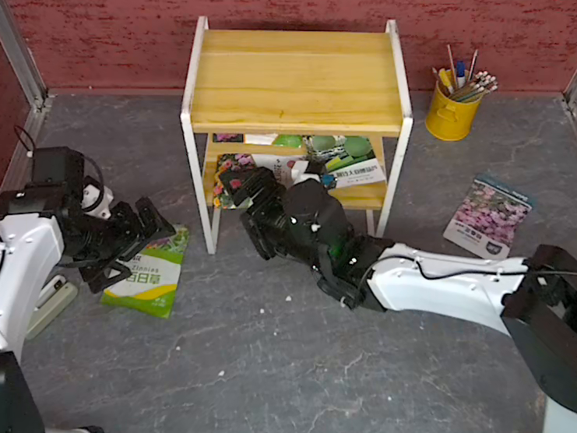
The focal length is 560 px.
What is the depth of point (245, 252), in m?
0.987
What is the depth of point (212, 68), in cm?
80.6
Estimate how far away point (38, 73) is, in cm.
123.0
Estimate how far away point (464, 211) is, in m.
1.043
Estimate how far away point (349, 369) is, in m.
0.862
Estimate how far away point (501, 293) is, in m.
0.514
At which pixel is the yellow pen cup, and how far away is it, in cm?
(453, 112), 108.8 cm
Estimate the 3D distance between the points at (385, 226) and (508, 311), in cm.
40.7
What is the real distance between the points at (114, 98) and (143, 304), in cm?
49.2
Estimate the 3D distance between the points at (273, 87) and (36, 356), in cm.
55.7
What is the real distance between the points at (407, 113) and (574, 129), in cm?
69.0
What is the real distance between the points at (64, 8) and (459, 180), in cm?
84.3
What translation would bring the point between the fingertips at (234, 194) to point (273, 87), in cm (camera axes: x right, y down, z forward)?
6.0, -15.4, -8.2
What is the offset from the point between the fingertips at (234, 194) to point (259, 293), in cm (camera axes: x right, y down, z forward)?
3.4, 17.4, 8.4
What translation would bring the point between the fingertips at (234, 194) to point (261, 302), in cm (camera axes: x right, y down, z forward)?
3.8, 18.5, 7.3
